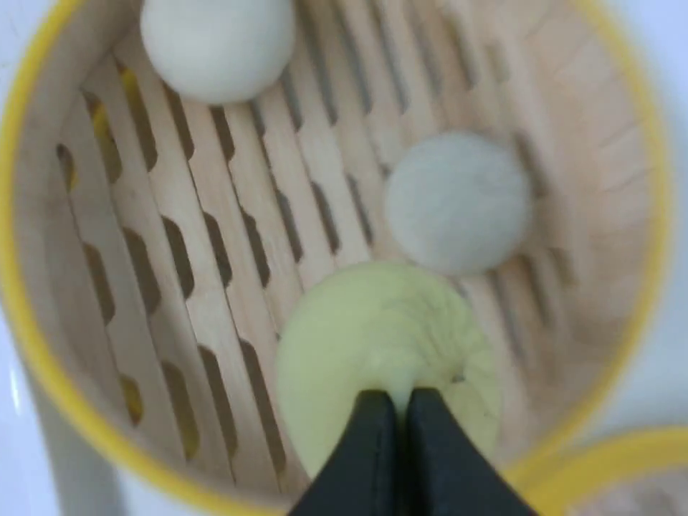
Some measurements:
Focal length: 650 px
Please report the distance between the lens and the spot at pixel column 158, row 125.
25 cm

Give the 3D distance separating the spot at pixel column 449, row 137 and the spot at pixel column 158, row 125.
11 cm

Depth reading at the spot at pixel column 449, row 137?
23 cm

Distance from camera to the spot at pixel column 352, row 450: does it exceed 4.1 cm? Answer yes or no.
yes

